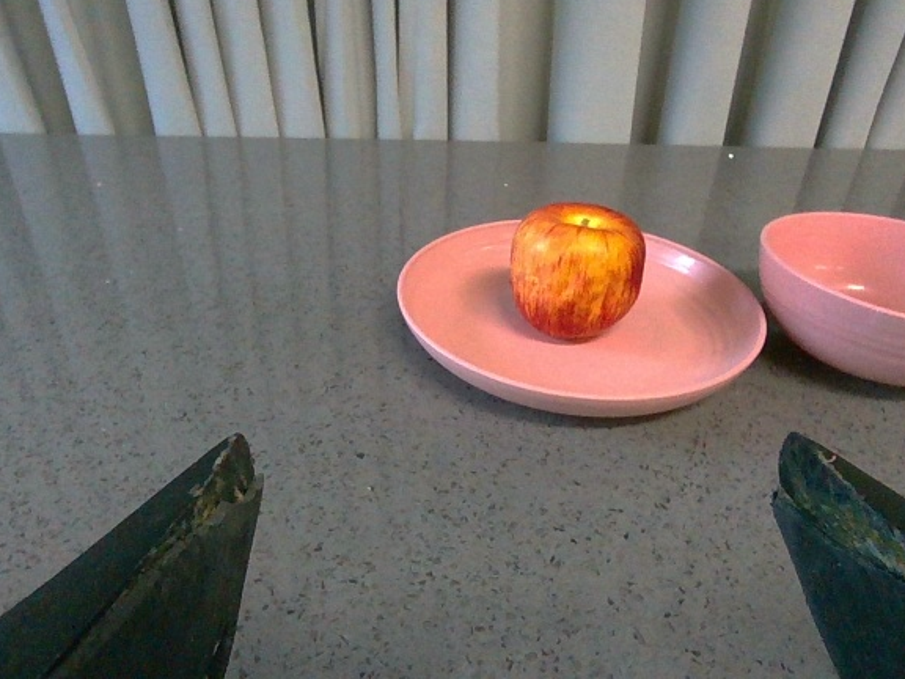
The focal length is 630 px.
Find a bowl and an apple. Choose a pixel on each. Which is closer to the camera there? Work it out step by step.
Bowl: at (874, 278), depth ~ 37.1 cm
Apple: at (577, 263), depth ~ 30.0 cm
Compare the depths: 30.0 < 37.1
Answer: apple
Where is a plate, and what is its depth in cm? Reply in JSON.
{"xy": [692, 333], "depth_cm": 34.3}
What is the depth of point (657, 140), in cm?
74.5
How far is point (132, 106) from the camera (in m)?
0.72
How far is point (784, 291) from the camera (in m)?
0.30
